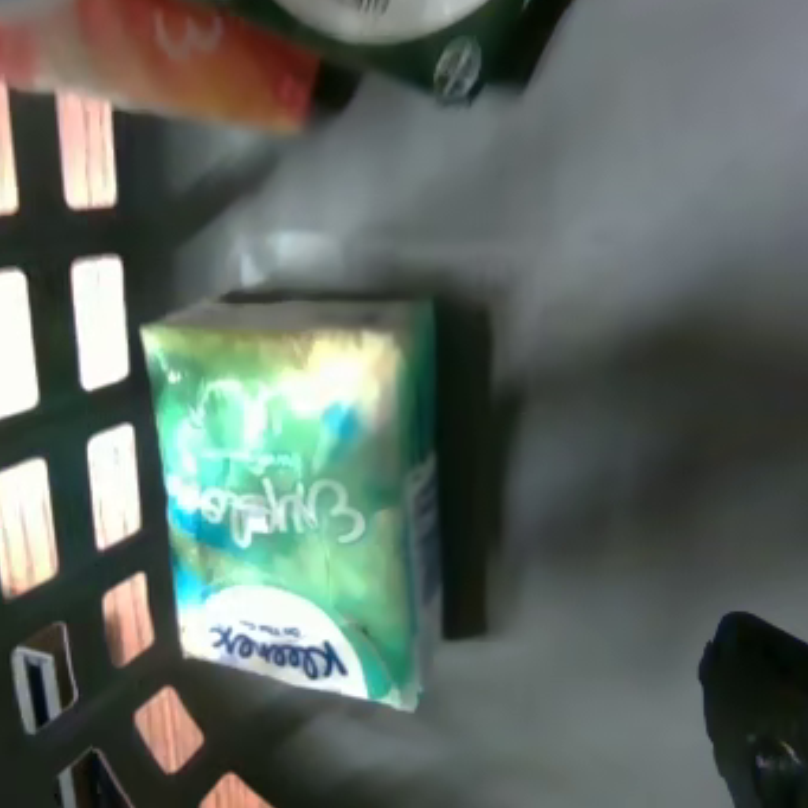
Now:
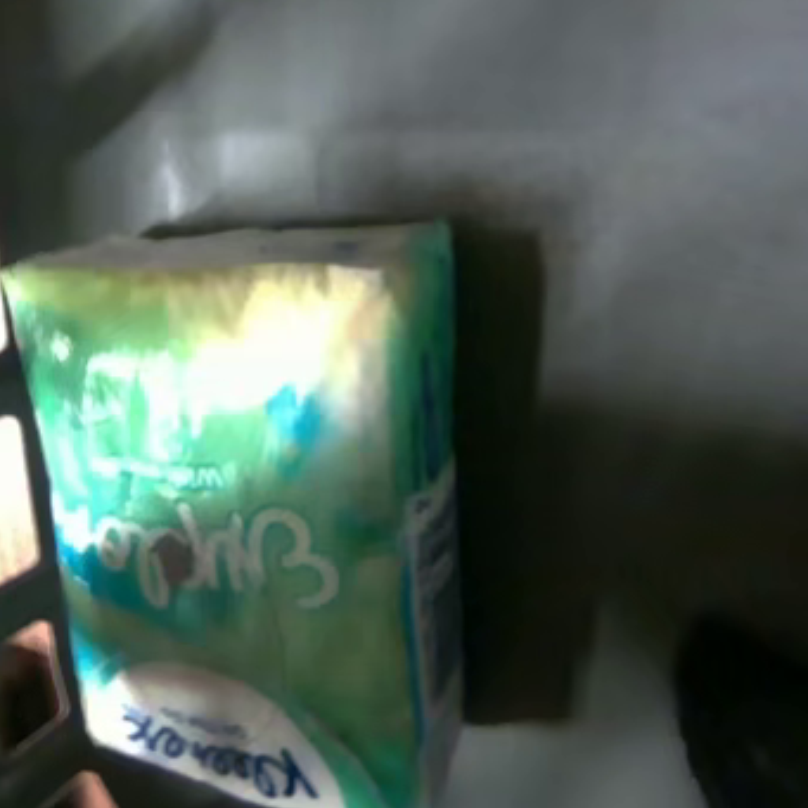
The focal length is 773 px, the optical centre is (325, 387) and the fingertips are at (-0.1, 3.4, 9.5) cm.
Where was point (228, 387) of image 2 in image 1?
[298, 403]
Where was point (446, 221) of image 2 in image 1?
[431, 300]
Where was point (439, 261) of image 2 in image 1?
[428, 326]
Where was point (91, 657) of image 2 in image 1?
[191, 586]
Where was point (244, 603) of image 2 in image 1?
[303, 540]
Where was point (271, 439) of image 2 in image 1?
[324, 435]
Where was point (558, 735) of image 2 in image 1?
[505, 641]
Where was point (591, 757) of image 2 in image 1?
[530, 650]
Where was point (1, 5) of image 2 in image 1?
[135, 150]
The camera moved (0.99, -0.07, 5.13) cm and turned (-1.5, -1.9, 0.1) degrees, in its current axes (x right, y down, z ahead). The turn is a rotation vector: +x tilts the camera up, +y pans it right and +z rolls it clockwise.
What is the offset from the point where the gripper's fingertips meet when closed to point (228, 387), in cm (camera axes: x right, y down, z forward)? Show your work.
Same point in image 1: (298, 403)
Lens distortion: small
With the camera's turn undone = (298, 403) rotated by (1.5, 1.9, -0.1) degrees = (324, 383)
Shift in x = 324 − 228 = 96 px
Pixels from centre = 324 − 325 = -1 px
Depth = (focal length × move right − pixels from centre × move ahead) ÷ shift = (773 × 0.99 − (-1) × 5.13) ÷ 96 = (765.27 − (-5.13)) ÷ 96 = 770.4 ÷ 96 = 8.0 cm
Right of the camera = (x − centre x) × depth ÷ focal length = (228 − 325) × 8.0 ÷ 773 = -1.0 cm
Down from the camera = (y − centre y) × depth ÷ focal length = (387 − 387) × 8.0 ÷ 773 = 0.0 cm
Offset = (right, down, depth) − fingertips = (-1.0, 0.0, 8.0) − (-0.1, 3.4, 9.5) = (-0.9, -3.4, -1.5) cm
Would closing now pinch that exact spot? no
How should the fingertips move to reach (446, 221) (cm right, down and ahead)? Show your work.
Same point in image 1: (431, 300)
Lens distortion: small
With the camera's turn undone = (431, 300) rotated by (1.5, 1.9, -0.1) degrees = (457, 279)
Shift in y = 279 − 221 = 58 px
Pixels from centre = 279 − 387 = -108 px
Depth = (focal length × move down − pixels from centre × move ahead) ÷ shift = (773 × (-0.07) − (-108) × 5.13) ÷ 58 = (-54.11 − (-554.04)) ÷ 58 = 499.93 ÷ 58 = 8.6 cm
Right of the camera = (x − centre x) × depth ÷ focal length = (446 − 325) × 8.6 ÷ 773 = 1.3 cm
Down from the camera = (y − centre y) × depth ÷ focal length = (221 − 387) × 8.6 ÷ 773 = -1.8 cm
Offset = (right, down, depth) − fingertips = (1.3, -1.8, 8.6) − (-0.1, 3.4, 9.5) = (1.4, -5.2, -0.9) cm
Would closing now pinch that exact spot? no
